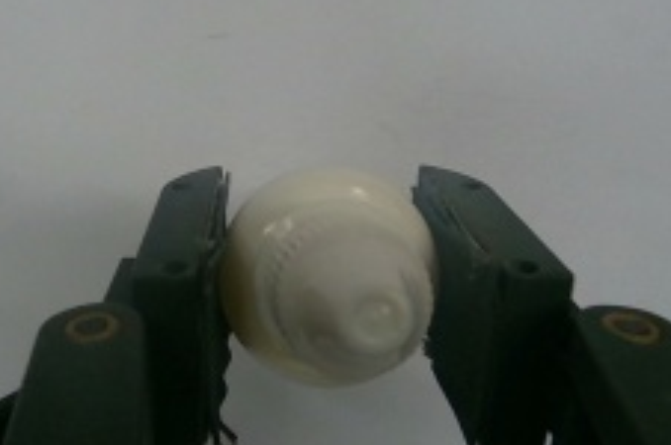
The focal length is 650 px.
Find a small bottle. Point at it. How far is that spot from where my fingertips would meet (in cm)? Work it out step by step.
Where the fingertips would meet: at (317, 221), depth ≈ 11.2 cm
Small bottle: at (331, 262), depth ≈ 7.8 cm
Ahead = object depth - fingertip depth = 7.8 - 11.2 = -3.4 cm
Right of the fingertips ≈ -0.1 cm
Down from the fingertips ≈ 0.3 cm
Distance = sqrt(ahead^2 + right^2 + down^2) = sqrt((-3.4)^2 + (-0.1)^2 + 0.3^2) = 3.4 cm
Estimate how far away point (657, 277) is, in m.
0.157
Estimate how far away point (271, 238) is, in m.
0.082
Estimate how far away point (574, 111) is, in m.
0.159
